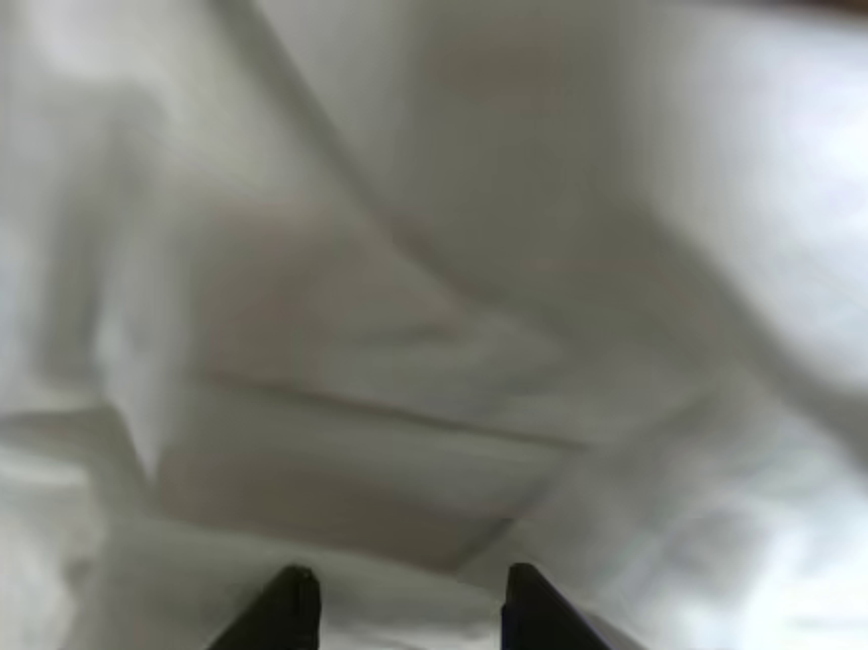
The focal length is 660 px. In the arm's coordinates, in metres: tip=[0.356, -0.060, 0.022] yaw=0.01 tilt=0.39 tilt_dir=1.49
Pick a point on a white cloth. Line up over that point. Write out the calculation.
White cloth: at (436, 290)
Going straight down, the gripper lands at: (387, 540)
Error right in the picture ~ 0.008 m
Error up in the picture ~ 0.046 m
Picture right, in the arm's axes = (cos(yaw), sin(yaw)) = (cos(0.01), sin(0.01)) = (1.000, 0.010)
Picture up, in the arm's axes = (-sin(yaw), cos(yaw)) = (-0.010, 1.000)
Move = error right * picture right + error up * picture up = 0.008 * (1.000, 0.010) + 0.046 * (-0.010, 1.000) = (0.008, 0.046) m
Target = tip + move = (0.356, -0.060) + (0.008, 0.046) = (0.364, -0.014) m
Length of the move = sqrt(0.008**2 + 0.046**2) = 0.047 m
Lined up already (within 0.02 m)? 0.047 >= 0.02, so no
